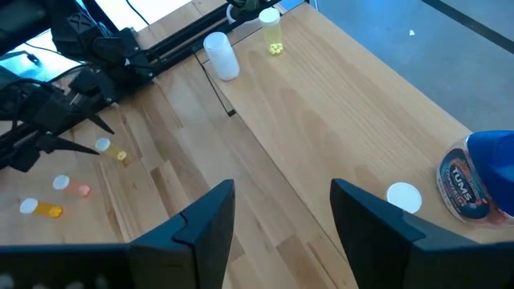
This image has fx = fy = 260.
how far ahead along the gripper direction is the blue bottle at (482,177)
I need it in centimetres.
8.0 centimetres
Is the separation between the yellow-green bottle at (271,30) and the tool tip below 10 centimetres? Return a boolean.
False
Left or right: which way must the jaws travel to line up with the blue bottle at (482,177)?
Right
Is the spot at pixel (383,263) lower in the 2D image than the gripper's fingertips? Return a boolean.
True
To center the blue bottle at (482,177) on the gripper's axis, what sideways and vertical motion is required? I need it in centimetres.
15.7 centimetres to the right / 3.6 centimetres down
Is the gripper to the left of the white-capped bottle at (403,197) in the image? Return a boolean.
True
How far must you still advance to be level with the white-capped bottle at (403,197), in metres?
0.086 metres
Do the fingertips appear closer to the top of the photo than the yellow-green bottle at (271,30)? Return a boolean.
False
